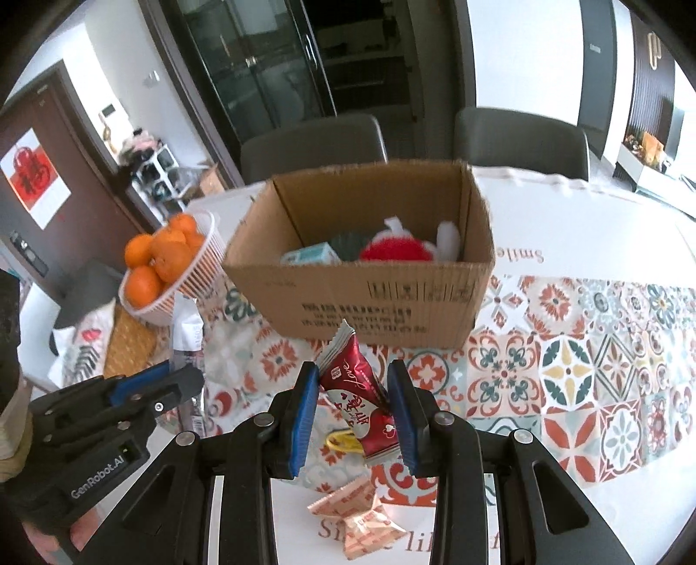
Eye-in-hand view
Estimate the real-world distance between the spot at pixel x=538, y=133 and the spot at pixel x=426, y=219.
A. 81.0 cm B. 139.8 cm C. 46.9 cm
C
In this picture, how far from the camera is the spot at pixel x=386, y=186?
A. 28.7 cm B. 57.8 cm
A
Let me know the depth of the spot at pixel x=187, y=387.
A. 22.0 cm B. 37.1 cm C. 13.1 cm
C
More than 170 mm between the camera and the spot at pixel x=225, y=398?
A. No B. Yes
B
